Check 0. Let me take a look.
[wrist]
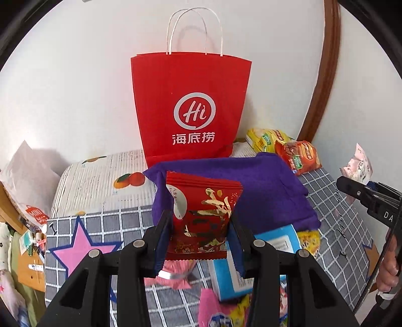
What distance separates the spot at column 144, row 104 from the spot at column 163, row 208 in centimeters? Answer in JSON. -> {"result_cm": 19.3}
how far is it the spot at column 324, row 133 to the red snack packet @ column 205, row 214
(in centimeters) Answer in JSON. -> {"result_cm": 74.0}
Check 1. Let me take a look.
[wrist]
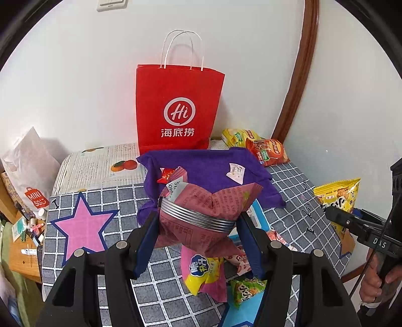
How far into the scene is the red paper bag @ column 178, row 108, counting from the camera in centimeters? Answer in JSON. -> {"result_cm": 37.1}
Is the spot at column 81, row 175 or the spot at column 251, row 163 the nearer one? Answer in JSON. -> {"result": "spot at column 81, row 175"}
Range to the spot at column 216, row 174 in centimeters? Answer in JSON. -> {"result_cm": 45.0}
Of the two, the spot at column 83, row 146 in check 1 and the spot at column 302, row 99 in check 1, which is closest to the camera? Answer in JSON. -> {"result": "spot at column 83, row 146 in check 1"}
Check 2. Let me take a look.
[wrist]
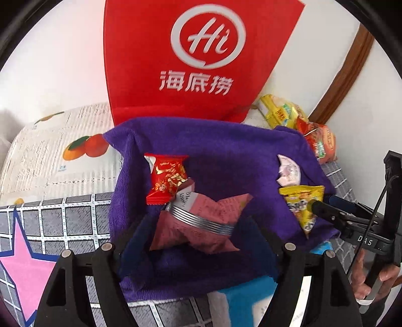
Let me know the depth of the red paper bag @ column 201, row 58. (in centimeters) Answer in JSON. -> {"result_cm": 14.0}
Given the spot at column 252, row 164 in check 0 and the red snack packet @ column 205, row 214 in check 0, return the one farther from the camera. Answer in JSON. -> {"result": "spot at column 252, row 164 in check 0"}
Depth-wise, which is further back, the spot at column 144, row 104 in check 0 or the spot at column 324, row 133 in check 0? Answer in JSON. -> {"result": "spot at column 324, row 133 in check 0"}
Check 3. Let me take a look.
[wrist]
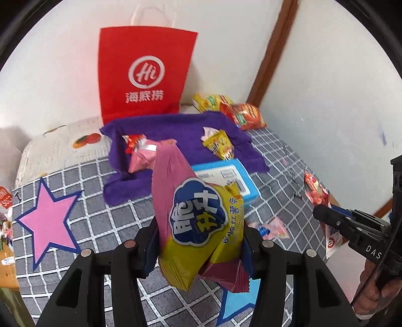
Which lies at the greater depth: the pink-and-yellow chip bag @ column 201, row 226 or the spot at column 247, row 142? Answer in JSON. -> {"result": "spot at column 247, row 142"}
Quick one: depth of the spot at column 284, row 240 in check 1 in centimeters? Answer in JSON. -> {"result_cm": 30.2}
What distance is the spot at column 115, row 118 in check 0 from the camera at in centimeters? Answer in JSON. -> {"result_cm": 35.1}
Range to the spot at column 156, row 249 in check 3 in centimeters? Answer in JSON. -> {"result_cm": 8.3}
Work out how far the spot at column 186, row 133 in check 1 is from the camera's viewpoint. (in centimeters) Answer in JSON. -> {"result_cm": 43.8}
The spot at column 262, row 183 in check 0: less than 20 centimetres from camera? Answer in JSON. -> {"result": false}
